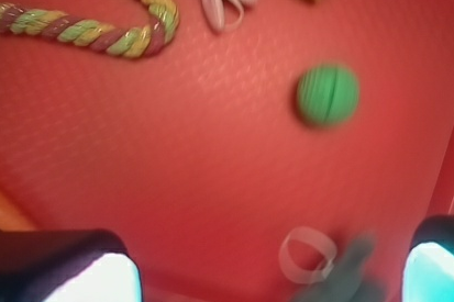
For a two-finger grasp, how wide is the green ball @ <329, 89>, in centimeters?
=> 4.0cm
Tell me how far it is between the green ball @ <329, 89> and the red tray @ <180, 149>. Use centimeters.
=> 10.8cm
